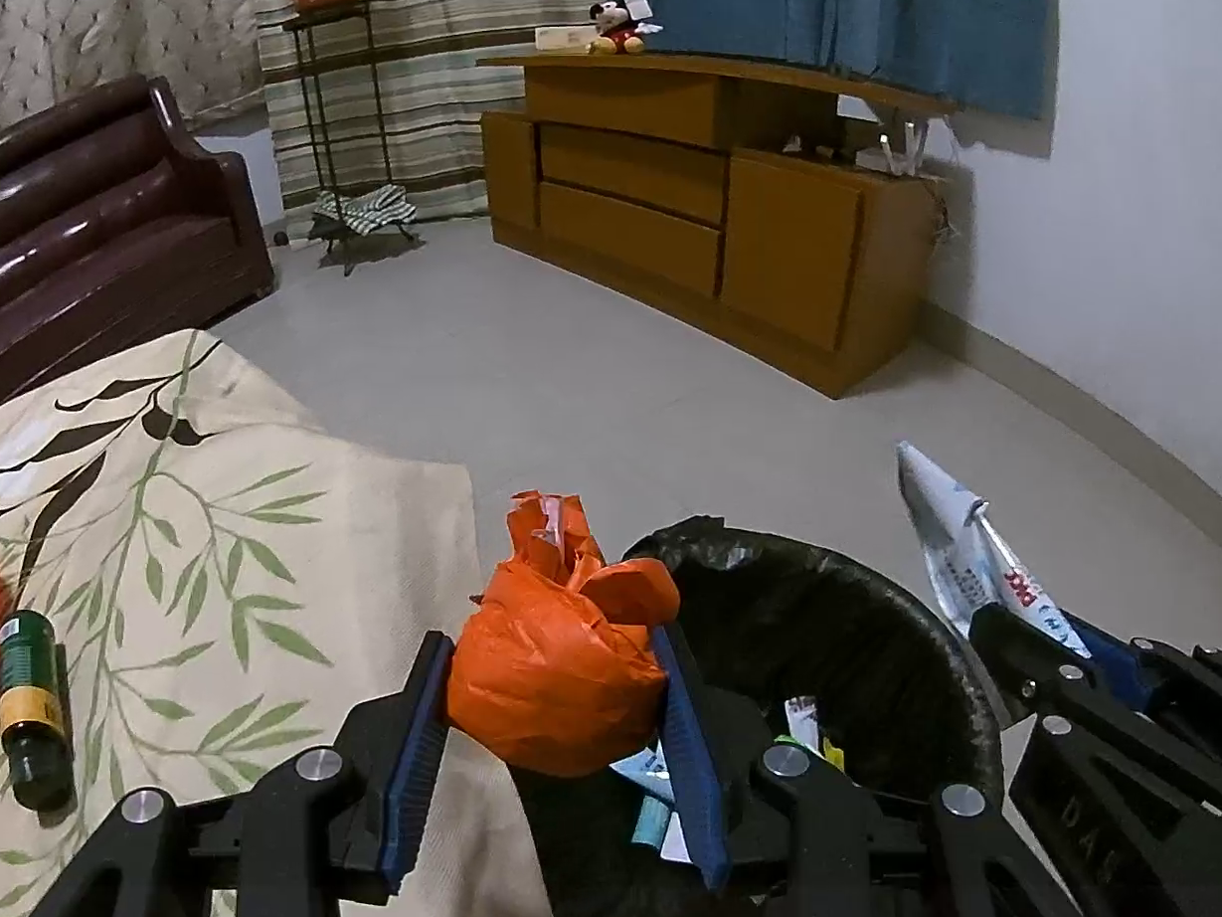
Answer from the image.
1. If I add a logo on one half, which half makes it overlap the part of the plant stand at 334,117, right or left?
left
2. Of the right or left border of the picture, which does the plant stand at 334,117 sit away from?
right
